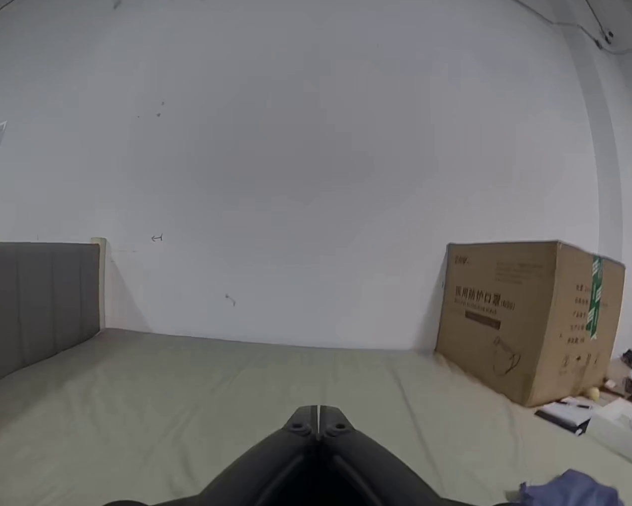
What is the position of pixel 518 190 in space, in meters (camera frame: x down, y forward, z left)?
(-0.368, 1.272, -1.084)

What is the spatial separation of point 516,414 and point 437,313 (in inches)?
26.40

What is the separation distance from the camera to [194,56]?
1085mm

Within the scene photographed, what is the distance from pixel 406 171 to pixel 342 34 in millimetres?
785

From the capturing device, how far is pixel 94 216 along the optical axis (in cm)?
102.3

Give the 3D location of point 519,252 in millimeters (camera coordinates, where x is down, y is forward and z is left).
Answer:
(-20, 768, -655)

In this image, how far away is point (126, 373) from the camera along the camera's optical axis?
24.80 inches

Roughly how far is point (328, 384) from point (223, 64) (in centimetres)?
138.6

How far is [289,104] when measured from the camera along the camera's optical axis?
44.81 inches

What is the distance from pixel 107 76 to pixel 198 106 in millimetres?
617

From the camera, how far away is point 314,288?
3.754 ft

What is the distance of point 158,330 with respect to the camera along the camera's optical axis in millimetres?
1056

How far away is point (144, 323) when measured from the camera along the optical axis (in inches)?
41.26

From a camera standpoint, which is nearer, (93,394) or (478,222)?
(93,394)

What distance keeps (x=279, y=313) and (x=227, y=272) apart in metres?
0.265

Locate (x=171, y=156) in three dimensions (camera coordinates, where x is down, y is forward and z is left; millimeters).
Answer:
(-420, 1075, 605)

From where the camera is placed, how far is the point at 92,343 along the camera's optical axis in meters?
0.780

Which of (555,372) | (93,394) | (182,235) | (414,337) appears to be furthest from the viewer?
(414,337)

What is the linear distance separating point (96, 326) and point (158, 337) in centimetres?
29.1

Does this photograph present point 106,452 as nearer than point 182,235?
Yes

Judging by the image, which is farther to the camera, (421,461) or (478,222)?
(478,222)

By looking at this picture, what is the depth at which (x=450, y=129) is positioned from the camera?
4.027ft

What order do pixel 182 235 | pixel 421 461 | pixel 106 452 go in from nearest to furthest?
pixel 106 452 < pixel 421 461 < pixel 182 235
